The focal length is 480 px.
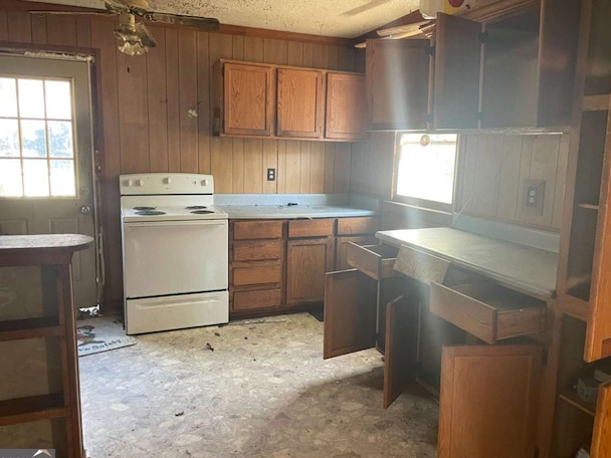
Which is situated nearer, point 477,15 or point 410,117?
point 477,15

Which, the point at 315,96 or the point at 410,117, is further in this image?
the point at 315,96

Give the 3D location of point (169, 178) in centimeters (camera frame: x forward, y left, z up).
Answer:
(390, 110, 41)

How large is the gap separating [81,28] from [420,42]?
8.15ft

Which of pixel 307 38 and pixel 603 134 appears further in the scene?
pixel 307 38

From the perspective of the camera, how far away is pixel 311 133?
4.06 metres

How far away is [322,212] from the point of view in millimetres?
3995

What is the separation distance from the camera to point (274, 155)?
4281mm

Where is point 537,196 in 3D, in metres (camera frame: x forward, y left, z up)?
(2.53, -1.21, 0.17)

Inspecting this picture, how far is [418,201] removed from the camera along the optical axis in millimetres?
3661

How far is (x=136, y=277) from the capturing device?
338 centimetres

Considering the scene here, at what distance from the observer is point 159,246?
341 cm

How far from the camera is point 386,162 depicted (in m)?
4.07

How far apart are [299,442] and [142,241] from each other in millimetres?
1825

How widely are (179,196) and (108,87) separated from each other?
981 mm

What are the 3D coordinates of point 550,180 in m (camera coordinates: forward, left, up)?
(2.46, -1.24, 0.25)

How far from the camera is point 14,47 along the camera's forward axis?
3455mm

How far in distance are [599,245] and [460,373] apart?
704 millimetres

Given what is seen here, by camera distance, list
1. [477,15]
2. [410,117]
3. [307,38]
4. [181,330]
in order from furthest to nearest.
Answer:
[307,38], [181,330], [410,117], [477,15]

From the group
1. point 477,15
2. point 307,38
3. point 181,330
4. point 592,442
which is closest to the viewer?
point 592,442

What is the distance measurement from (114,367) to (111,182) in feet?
5.01

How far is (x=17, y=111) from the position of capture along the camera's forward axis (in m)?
3.54

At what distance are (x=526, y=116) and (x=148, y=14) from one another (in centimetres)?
197
